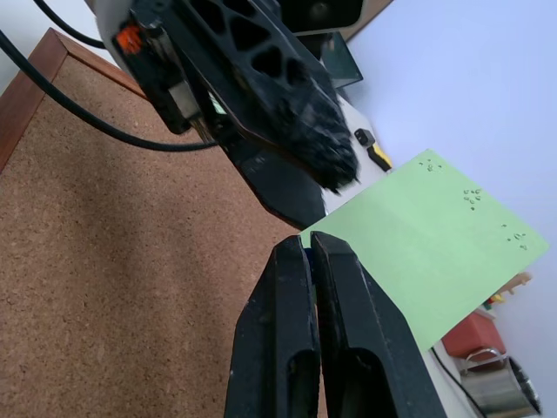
1. Less than 7.7 centimeters between the lens and the point at (68, 279)?
[1] Yes [2] No
2
2. Which of the point at (326, 87) or the point at (524, 391) is the shorter distance from the camera?
[1] the point at (524, 391) [2] the point at (326, 87)
2
3. The point at (191, 186): more than 60 centimeters from the lens or not?
[1] Yes [2] No
2
4. Ranking the point at (399, 263) and the point at (403, 333) by distance from the camera, which comes out farther?
[1] the point at (403, 333) [2] the point at (399, 263)
2
5. Tell me how far into the scene the point at (32, 237) sits, measured from the camera.
[1] 9.3 centimeters [2] 16.6 centimeters [3] 2.9 centimeters [4] 5.2 centimeters
2
